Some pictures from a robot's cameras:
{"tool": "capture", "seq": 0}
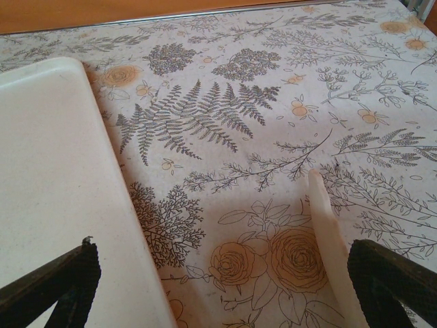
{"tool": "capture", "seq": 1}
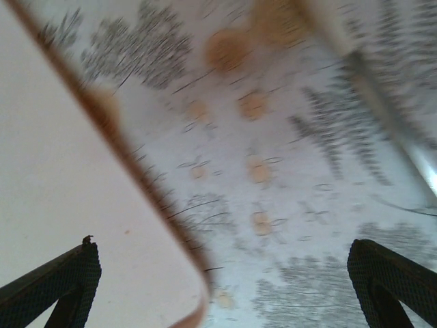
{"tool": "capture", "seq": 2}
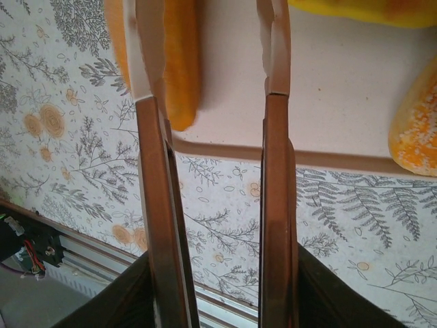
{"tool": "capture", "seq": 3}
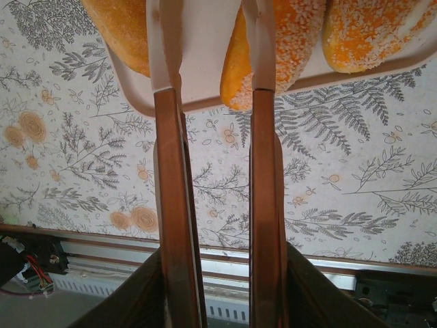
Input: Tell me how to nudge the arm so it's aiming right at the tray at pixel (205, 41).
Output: Left by 1.4 centimetres, up by 6.5 centimetres
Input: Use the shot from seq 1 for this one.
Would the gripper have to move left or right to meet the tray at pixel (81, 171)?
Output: Left
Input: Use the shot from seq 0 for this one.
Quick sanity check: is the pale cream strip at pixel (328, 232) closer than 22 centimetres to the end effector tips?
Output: Yes
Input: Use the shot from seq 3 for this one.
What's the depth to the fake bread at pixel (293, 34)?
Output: 15.7 centimetres
